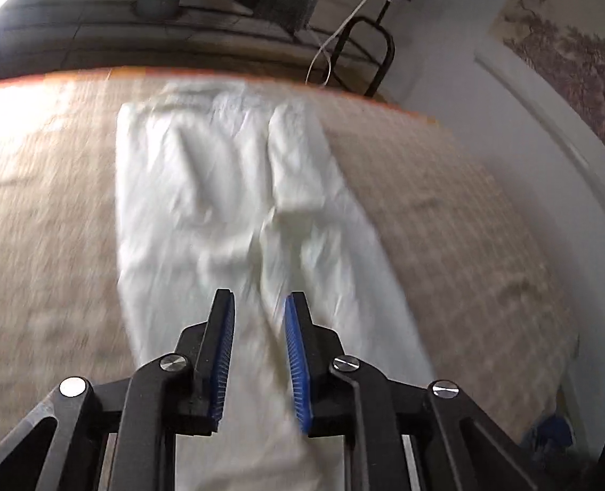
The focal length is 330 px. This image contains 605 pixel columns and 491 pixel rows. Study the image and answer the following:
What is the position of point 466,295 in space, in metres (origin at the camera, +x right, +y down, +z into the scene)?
(0.199, 0.063, 0.356)

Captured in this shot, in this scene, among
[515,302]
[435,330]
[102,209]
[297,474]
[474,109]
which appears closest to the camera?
[297,474]

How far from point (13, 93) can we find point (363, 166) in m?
0.475

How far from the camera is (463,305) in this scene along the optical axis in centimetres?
34.2

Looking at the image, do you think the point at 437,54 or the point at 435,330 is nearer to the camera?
the point at 435,330

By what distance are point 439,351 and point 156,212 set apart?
28.6 centimetres

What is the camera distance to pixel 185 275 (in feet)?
0.713

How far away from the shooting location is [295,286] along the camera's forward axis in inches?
9.98

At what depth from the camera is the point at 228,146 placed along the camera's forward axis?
12.39 inches

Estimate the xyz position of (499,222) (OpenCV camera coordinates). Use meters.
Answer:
(0.354, -0.032, 0.508)

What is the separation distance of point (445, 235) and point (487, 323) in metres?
0.130

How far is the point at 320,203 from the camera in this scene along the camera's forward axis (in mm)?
317

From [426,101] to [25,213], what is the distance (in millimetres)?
1551

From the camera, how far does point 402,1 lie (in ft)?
4.300

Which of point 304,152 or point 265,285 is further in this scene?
point 304,152

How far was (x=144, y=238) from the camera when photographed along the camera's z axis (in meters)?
0.223

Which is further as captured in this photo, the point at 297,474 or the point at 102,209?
the point at 102,209

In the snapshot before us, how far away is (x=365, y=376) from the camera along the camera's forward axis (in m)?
0.076

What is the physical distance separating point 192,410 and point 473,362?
32.5 centimetres

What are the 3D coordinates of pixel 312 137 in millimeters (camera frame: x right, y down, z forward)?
(14, -127, 372)

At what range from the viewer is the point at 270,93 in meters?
0.404

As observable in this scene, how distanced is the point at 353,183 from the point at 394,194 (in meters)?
0.065

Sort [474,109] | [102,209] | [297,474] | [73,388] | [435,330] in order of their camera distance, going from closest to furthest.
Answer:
[73,388] < [297,474] < [102,209] < [435,330] < [474,109]
